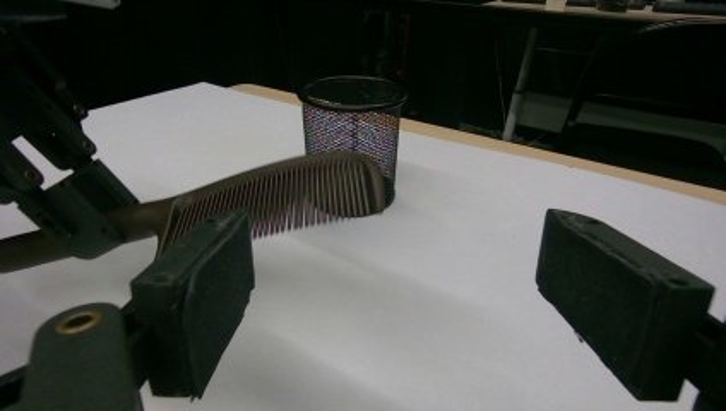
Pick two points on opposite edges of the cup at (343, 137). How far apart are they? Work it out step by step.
Physical size ≈ 7.5 cm
Opposite edges: (306, 132), (397, 144)
Size in pixels = √((397 - 306)² + (144 - 132)²) = 92 px
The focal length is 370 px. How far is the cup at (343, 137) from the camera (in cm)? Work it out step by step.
Distance = focal length · physical size / size in pixels = 370 · 7.5 / 92 = 30.2 cm
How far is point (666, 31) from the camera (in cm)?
69.5
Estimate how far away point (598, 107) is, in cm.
142.5
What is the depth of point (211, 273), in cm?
7.4
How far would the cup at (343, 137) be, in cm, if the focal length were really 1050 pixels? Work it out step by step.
Distance = focal length · physical size / size in pixels = 1050 · 7.5 / 92 = 85.6 cm
